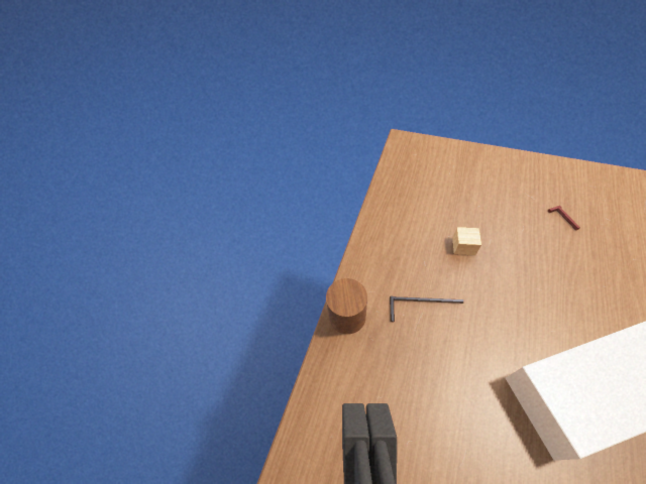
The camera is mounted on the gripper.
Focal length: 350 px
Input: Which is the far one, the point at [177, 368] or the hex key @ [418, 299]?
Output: point at [177, 368]
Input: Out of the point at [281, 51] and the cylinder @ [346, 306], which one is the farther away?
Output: point at [281, 51]
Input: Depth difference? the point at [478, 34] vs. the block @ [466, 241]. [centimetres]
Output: 164.7
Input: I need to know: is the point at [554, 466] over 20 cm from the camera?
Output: Yes
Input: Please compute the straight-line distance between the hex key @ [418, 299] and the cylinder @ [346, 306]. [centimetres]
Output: 9.8
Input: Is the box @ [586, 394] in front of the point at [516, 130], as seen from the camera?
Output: Yes
